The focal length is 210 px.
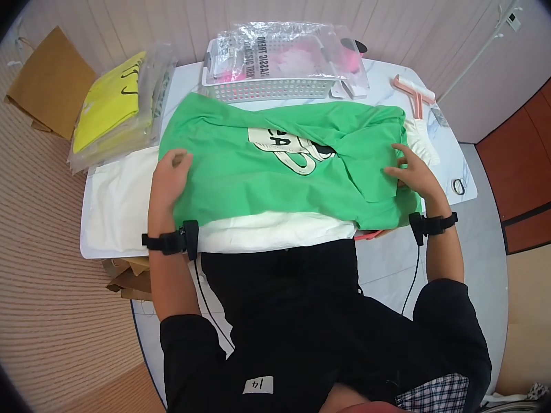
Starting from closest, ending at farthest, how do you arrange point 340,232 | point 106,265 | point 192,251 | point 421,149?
1. point 192,251
2. point 340,232
3. point 421,149
4. point 106,265

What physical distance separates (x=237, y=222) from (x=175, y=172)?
0.484ft

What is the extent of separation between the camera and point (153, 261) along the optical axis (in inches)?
11.76

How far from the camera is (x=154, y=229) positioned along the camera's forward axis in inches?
11.63

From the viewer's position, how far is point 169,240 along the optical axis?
30.7 cm

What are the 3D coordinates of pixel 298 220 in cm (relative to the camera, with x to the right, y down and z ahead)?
(4.3, 2.7, 39.9)

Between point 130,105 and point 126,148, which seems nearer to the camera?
point 130,105

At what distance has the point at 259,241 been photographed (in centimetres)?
38.2

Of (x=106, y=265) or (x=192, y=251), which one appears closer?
(x=192, y=251)

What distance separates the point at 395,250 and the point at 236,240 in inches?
43.19

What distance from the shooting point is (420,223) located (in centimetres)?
36.5

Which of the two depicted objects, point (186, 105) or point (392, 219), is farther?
point (186, 105)

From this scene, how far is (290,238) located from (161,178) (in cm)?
25.2

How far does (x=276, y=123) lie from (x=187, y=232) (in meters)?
0.290

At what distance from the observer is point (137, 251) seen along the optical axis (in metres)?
0.365

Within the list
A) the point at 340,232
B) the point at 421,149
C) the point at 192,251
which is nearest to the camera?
the point at 192,251

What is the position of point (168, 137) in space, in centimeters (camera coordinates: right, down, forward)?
(-25.4, -16.1, 43.9)

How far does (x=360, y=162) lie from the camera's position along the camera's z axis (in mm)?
435

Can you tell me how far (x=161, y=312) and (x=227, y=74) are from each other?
1.925ft

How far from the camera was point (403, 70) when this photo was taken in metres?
0.611

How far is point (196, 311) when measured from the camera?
1.069ft

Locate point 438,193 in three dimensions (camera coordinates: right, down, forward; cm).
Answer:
(31.3, -2.4, 32.2)

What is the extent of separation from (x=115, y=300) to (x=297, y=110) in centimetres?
121.4
